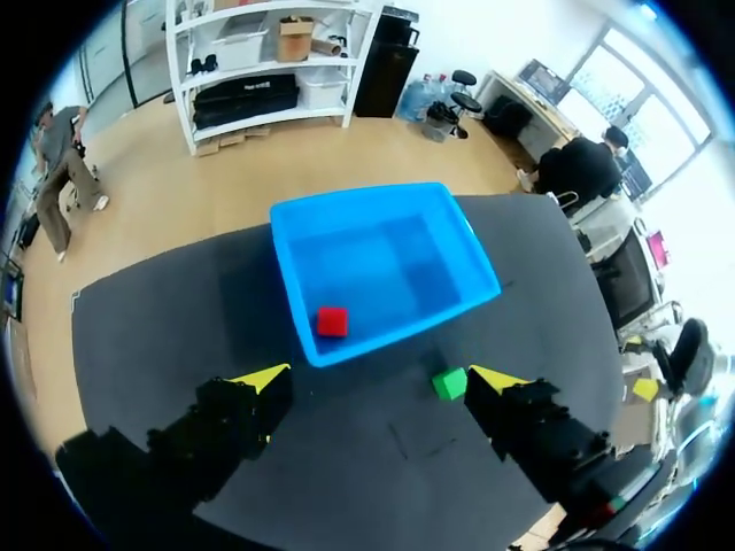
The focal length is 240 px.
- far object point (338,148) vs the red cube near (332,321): point (338,148)
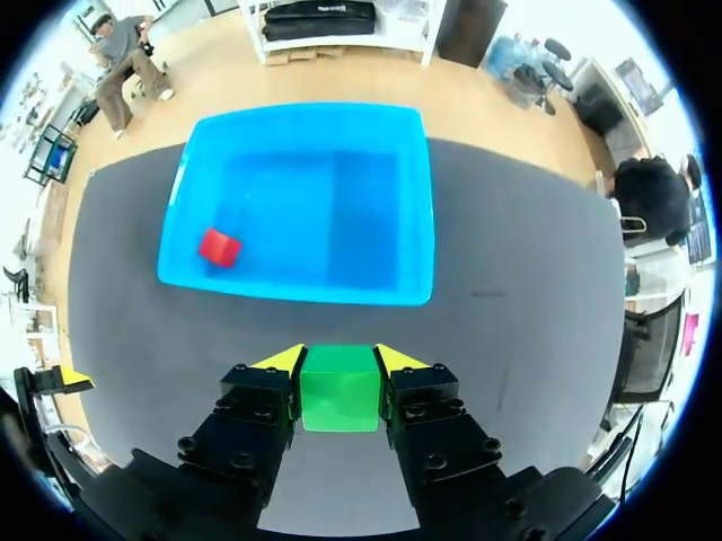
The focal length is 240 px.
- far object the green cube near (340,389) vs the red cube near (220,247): the red cube
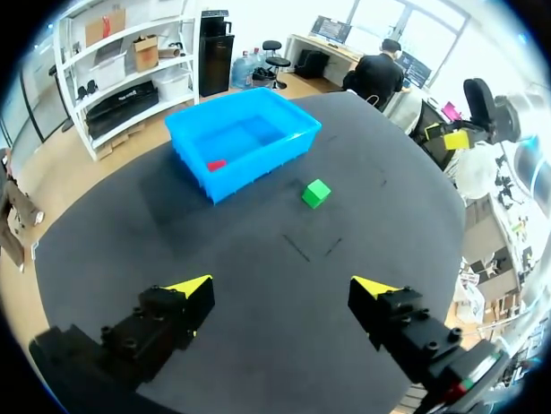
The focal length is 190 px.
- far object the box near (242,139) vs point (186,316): the box near (242,139)
